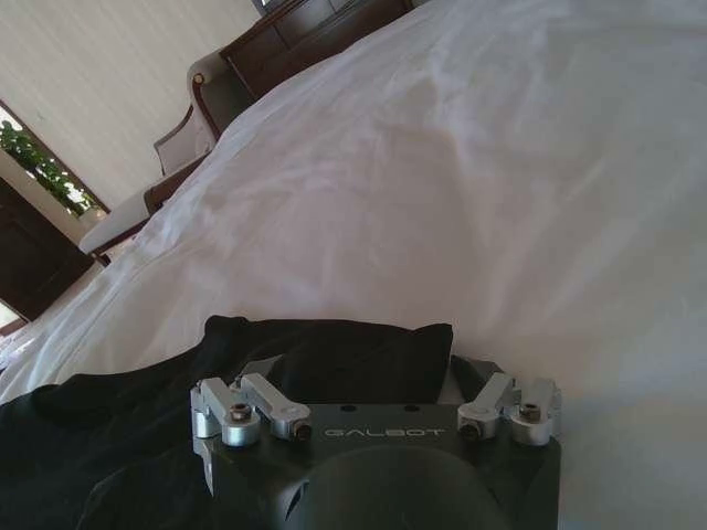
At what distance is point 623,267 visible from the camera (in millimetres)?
184

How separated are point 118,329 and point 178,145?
11.412 ft

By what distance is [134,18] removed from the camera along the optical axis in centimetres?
308.9

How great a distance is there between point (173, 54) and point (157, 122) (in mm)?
583

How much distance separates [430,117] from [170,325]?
0.305m

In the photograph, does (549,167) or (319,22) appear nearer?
(549,167)

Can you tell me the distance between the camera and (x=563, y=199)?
9.41 inches

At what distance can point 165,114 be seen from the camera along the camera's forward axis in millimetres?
3496

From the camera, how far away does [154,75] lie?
3.317m

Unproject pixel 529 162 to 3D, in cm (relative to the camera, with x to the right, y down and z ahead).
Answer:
(11.8, -6.9, 28.0)

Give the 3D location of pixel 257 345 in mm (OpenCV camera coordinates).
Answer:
(-57, 49, 275)

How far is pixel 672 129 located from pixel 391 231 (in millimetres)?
170

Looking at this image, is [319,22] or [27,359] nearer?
[27,359]

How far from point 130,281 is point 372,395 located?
16.23 inches

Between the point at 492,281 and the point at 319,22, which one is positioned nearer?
the point at 492,281

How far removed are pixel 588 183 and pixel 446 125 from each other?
17.3 centimetres

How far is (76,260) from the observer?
14.982 ft

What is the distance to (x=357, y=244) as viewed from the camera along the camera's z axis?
0.316 metres

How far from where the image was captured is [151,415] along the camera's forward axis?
272 millimetres

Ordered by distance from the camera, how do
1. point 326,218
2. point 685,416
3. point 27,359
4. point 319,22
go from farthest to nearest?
1. point 319,22
2. point 27,359
3. point 326,218
4. point 685,416

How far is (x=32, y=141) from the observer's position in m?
4.137

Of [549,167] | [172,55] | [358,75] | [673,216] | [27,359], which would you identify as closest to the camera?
[673,216]

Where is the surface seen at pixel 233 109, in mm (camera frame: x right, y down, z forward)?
(-778, -1076, 2925)
